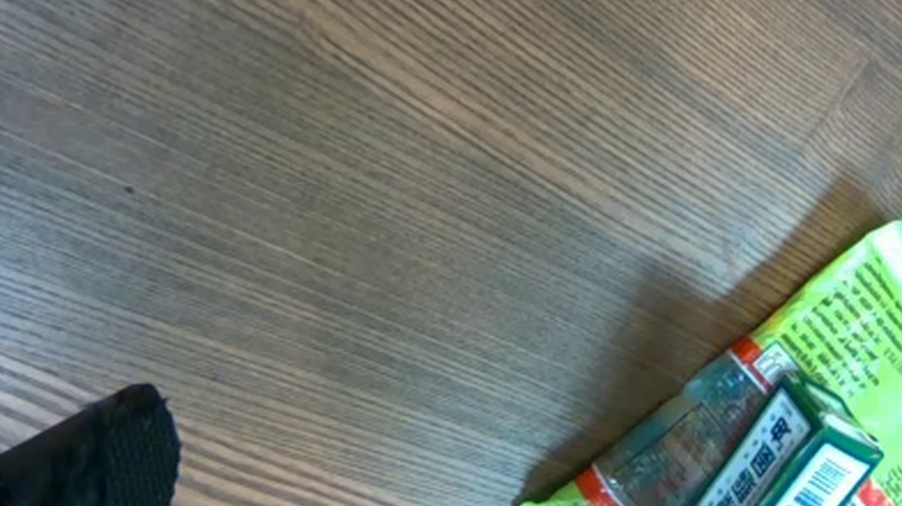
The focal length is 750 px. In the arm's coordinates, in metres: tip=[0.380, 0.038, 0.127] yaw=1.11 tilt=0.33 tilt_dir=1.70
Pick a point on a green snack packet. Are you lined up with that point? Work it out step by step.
Green snack packet: at (877, 330)
Where the gripper would land: (420, 148)
Gap right in the image ≈ 0.164 m
Gap up in the image ≈ -0.077 m
Image right, in the arm's axes = (cos(yaw), sin(yaw)) = (cos(1.11), sin(1.11)) = (0.445, 0.896)
Image up, in the arm's axes = (-sin(yaw), cos(yaw)) = (-0.896, 0.445)
Move = gap right × image right + gap up × image up = 0.164 × (0.445, 0.896) + (-0.077) × (-0.896, 0.445) = (0.142, 0.113) m
Goal = tip + move = (0.380, 0.038) + (0.142, 0.113) = (0.522, 0.151) m
Length of the move = √(0.142² + 0.113²) = 0.181 m
Lined up (within 0.02 m)? 0.181 ≥ 0.02, so no
